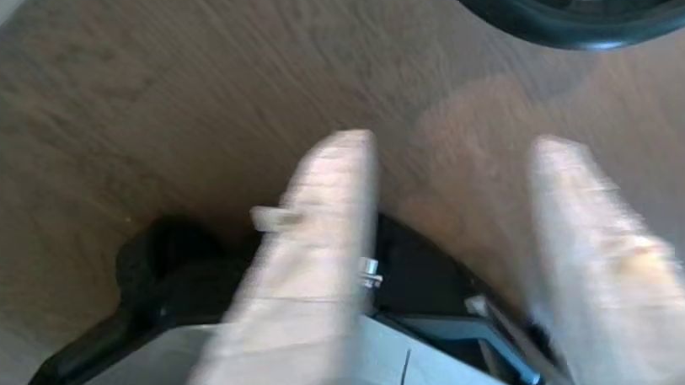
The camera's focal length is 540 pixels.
distance camera pixel <449, 13> -> Maybe 580 millimetres.
How far does pixel <43, 169> lie from the point of view of this shot? -> Approximately 675 millimetres.
Between pixel <34, 345> and pixel <112, 195>, which is at greater depth? -> Pixel <34, 345> is further.
what is distance of pixel <60, 188> to the camera -> I'd estimate 689 millimetres.
how far apart pixel <449, 13> and pixel <112, 195> -> I'd say 454 millimetres.
How far is pixel <593, 87> from me, looking through this camera? -> Maybe 630 millimetres.
Is the separation between pixel <291, 155> and the camera under 900 millimetres? -> yes
